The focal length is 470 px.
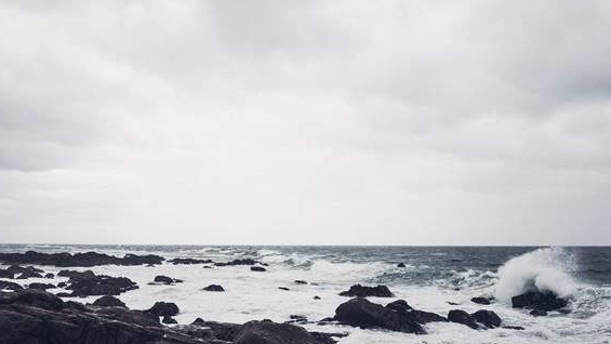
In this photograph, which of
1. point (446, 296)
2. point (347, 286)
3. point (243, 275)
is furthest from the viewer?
point (243, 275)

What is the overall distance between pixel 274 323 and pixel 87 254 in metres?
56.5

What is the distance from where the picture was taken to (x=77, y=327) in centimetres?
1343

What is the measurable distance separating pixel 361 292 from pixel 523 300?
9.60m

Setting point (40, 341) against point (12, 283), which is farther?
point (12, 283)

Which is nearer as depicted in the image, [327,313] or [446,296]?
[327,313]

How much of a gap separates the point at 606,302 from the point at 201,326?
70.2 feet

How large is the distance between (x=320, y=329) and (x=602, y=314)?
14812mm

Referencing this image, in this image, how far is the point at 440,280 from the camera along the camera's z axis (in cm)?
3876

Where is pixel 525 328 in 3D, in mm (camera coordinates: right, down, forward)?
(9770, 6969, 21108)

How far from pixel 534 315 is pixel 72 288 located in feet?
91.7

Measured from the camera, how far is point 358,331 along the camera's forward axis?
62.0 feet

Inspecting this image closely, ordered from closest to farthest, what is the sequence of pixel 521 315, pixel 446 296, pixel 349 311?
pixel 349 311, pixel 521 315, pixel 446 296

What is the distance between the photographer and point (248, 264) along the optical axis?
209 ft

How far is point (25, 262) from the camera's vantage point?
57319 millimetres

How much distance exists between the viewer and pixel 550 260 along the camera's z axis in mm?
34163

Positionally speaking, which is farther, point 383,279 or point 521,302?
point 383,279

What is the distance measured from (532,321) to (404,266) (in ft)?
98.4

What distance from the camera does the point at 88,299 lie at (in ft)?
88.0

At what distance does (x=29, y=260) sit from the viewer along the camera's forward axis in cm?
5847

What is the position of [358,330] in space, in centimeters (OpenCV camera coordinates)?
(214, 643, 1909)

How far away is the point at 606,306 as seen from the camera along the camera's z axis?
80.9 ft

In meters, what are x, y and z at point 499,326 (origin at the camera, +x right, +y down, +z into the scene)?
(8.79, 7.02, 21.53)
